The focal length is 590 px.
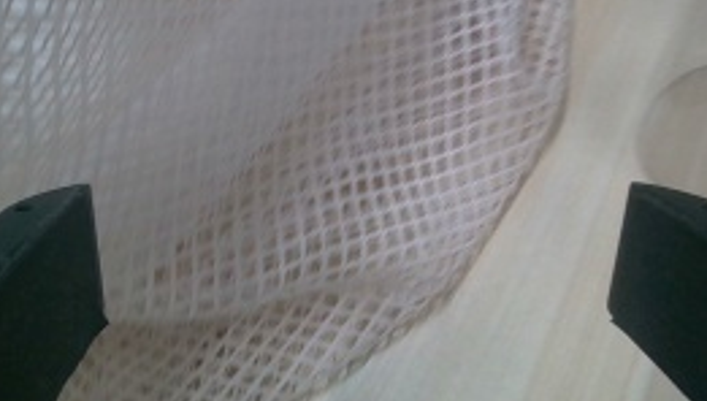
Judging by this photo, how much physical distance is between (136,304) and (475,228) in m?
0.10

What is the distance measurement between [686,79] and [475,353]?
114mm

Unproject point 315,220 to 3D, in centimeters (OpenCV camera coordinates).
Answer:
(-1.2, 0.6, 18.3)

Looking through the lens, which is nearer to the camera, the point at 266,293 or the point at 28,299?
the point at 28,299

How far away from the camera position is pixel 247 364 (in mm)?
167

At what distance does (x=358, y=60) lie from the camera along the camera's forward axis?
0.21 metres

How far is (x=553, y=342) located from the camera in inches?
6.56

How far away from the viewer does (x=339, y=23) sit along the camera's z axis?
0.22m

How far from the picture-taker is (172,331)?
17.3 centimetres

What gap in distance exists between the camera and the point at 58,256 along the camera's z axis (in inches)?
2.95

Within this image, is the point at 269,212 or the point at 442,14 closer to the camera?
the point at 269,212

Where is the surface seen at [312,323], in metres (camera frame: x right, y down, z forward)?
(-0.012, 0.036, 0.173)

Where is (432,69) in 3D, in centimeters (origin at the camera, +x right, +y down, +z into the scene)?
(2.7, -4.6, 20.6)

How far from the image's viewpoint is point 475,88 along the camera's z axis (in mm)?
200

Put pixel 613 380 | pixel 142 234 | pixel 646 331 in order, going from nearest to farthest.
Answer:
1. pixel 646 331
2. pixel 613 380
3. pixel 142 234

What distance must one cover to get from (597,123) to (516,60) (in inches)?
1.31

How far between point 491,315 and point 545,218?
35 millimetres

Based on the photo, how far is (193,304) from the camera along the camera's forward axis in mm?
176

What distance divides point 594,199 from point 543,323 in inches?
1.67

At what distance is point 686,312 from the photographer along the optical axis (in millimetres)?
85

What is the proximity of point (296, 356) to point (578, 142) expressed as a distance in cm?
11.0

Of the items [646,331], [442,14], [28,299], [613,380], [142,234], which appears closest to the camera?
[28,299]

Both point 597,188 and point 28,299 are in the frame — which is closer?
point 28,299
